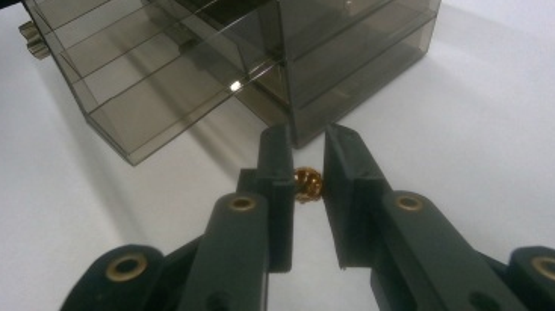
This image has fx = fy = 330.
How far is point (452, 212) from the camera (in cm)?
17.2
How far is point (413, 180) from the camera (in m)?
0.19
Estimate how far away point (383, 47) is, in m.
0.20
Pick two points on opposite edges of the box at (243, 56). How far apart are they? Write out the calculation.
Real size ≈ 24.6 cm
Opposite edges: (35, 56), (421, 56)
Size in the image = 421 - 35 = 386 px
